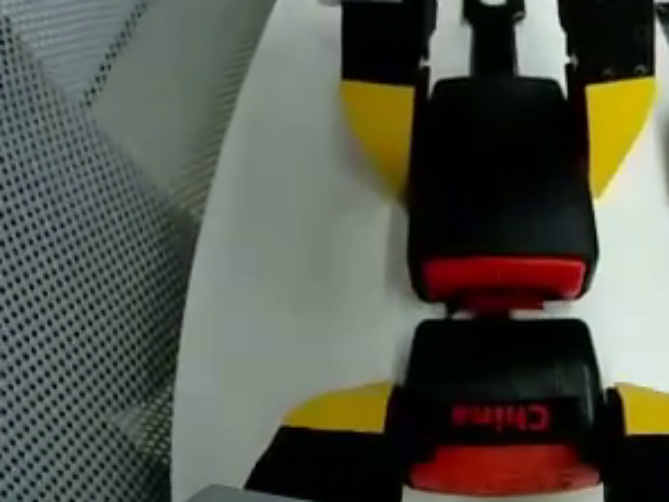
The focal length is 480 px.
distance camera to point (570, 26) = 4.2 in.
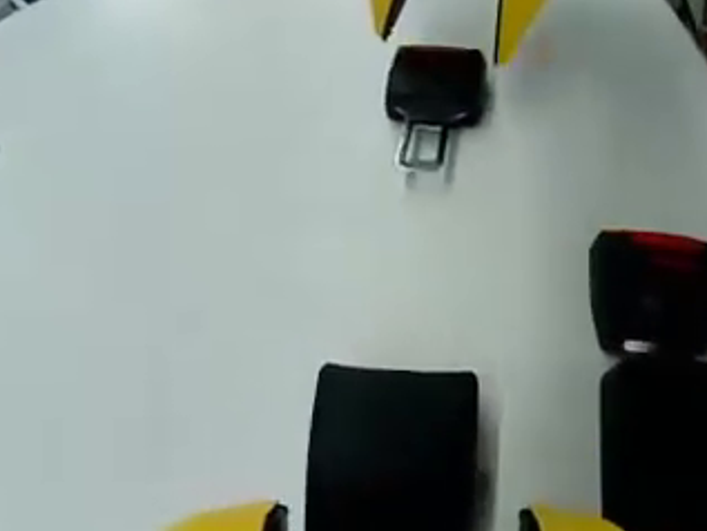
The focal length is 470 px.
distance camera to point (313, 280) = 7.8 in.
